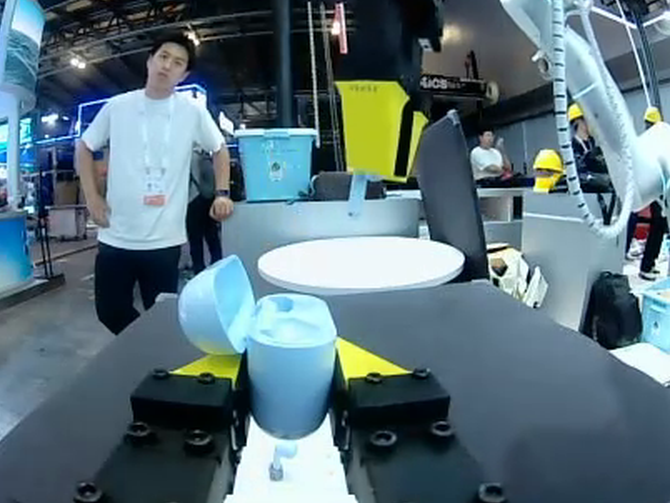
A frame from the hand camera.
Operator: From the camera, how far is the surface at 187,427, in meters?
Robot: ~0.071 m.
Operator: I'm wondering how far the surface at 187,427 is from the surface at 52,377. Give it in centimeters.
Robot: ~192.5 cm.
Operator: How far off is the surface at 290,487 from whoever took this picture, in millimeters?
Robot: ~210 mm.
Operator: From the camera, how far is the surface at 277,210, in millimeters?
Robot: ~1382 mm.
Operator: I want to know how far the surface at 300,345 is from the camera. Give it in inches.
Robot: ~3.7 in.
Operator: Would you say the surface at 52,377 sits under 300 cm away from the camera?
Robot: Yes.
